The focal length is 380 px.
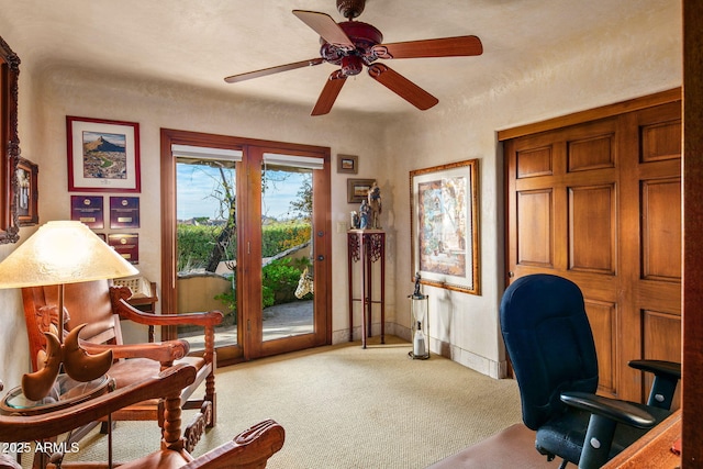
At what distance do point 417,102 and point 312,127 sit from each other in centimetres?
183

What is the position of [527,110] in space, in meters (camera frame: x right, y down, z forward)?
(1.36, -0.95, 2.96)

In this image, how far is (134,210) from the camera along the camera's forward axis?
317 cm

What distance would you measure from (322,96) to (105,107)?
1930 mm

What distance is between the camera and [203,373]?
2.34 meters

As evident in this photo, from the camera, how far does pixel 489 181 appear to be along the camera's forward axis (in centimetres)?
327

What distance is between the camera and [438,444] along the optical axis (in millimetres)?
2250

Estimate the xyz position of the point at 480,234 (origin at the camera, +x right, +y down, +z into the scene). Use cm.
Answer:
(113, 0, 337)

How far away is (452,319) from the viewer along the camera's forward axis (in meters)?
3.68

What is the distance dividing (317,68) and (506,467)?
281 cm

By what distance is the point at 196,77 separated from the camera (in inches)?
117

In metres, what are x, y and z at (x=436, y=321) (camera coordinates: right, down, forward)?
(0.86, 0.87, 3.86)

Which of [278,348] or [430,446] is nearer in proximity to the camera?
[430,446]

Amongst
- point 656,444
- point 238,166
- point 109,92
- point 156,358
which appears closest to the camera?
point 656,444

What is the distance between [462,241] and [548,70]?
1.50 meters

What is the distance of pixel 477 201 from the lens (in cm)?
337

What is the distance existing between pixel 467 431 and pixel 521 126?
2265 mm

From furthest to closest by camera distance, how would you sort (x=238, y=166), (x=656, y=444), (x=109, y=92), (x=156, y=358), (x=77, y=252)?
(x=238, y=166), (x=109, y=92), (x=156, y=358), (x=77, y=252), (x=656, y=444)

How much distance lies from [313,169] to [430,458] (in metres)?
2.86

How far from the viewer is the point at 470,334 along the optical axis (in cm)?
346

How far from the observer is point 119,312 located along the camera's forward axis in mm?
2604

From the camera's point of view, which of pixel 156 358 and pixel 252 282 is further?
pixel 252 282

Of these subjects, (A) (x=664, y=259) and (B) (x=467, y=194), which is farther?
(B) (x=467, y=194)
